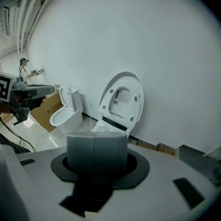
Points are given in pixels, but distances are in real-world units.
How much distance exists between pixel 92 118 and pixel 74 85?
0.731 m

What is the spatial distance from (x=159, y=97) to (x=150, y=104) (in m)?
0.105

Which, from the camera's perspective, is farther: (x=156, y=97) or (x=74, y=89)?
(x=74, y=89)

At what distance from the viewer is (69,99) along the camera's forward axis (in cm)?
79.7

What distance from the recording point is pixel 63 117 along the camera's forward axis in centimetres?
95.2

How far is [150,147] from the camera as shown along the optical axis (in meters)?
0.910

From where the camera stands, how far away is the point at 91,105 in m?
1.048

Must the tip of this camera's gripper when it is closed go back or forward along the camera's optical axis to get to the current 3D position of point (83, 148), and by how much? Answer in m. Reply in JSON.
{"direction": "back", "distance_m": 0.049}

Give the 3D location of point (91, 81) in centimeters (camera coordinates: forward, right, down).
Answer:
(75.2, -23.4, -37.0)

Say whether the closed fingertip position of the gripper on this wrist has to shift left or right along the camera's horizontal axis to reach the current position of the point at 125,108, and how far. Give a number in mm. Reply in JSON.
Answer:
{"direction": "right", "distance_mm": 174}

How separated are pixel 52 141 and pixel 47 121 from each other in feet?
1.317

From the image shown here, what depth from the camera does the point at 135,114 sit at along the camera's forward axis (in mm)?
548

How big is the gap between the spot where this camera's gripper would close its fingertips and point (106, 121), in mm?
628

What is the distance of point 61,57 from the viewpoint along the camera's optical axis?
2.178ft

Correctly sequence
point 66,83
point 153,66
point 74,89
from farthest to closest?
point 66,83, point 74,89, point 153,66

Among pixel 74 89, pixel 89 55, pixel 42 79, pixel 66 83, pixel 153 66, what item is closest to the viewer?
pixel 153 66

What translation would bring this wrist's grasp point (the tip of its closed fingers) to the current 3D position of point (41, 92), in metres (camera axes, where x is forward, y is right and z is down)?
(0.014, -0.167, -0.102)

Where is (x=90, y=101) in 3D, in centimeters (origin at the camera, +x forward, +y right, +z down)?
(99.4, -31.8, -14.9)

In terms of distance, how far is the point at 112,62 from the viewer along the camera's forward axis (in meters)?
0.528

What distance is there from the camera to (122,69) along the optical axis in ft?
1.757

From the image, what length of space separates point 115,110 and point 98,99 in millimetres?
338

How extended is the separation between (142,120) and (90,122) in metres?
0.960

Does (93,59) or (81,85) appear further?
(81,85)

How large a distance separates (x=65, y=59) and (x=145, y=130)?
153.2 centimetres

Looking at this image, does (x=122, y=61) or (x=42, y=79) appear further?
(x=42, y=79)

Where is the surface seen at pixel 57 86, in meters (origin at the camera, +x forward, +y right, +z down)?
(1.063, -1.113, -0.531)

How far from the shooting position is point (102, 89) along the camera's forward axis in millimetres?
755
